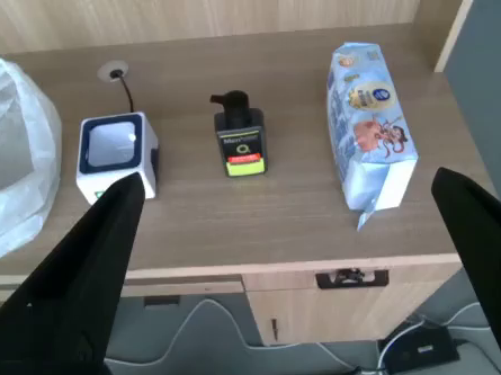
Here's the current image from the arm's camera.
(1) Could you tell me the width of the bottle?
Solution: 5.9 centimeters.
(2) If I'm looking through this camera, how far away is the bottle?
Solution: 45.0 centimeters.
